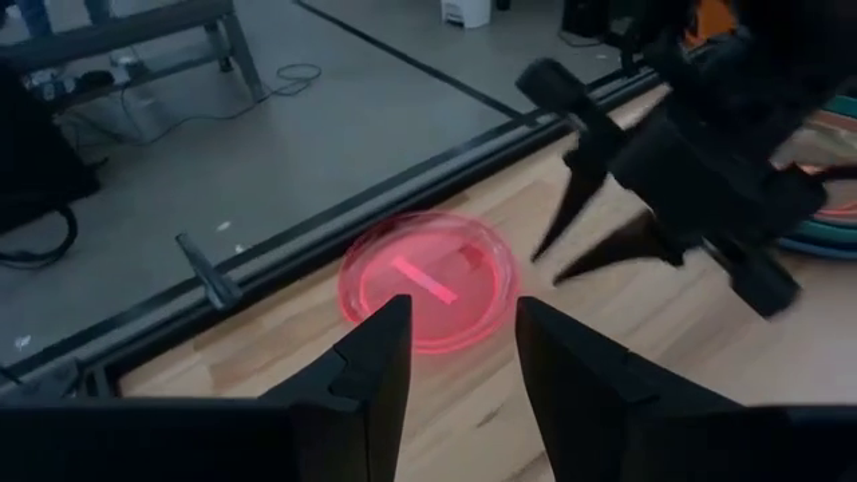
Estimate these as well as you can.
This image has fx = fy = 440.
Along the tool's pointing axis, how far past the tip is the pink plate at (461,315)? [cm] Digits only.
22
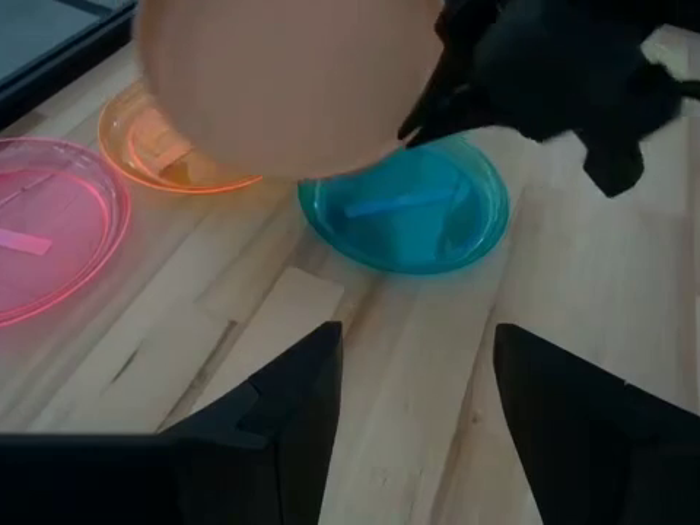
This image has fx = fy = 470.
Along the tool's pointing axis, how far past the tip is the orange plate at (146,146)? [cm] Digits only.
28
